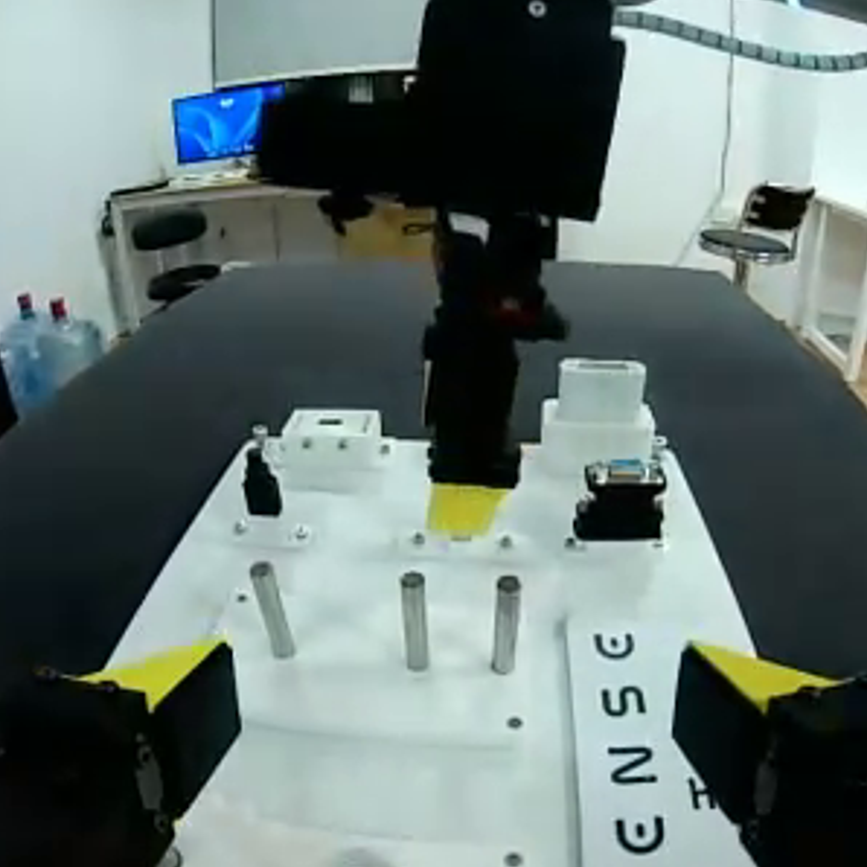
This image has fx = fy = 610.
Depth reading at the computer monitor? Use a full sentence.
The estimated depth of the computer monitor from the camera is 265.8 cm.

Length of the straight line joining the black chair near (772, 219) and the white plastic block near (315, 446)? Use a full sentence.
The segment joining the black chair near (772, 219) and the white plastic block near (315, 446) has a length of 216.4 cm.

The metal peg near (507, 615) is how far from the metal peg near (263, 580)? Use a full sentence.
distance from the metal peg near (263, 580) to the metal peg near (507, 615) is roughly 8.0 cm

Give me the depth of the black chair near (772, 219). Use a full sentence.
The image puts the black chair near (772, 219) at a depth of 193.2 cm.

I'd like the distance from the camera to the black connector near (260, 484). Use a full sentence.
Looking through the camera, the black connector near (260, 484) is about 26.4 cm away.

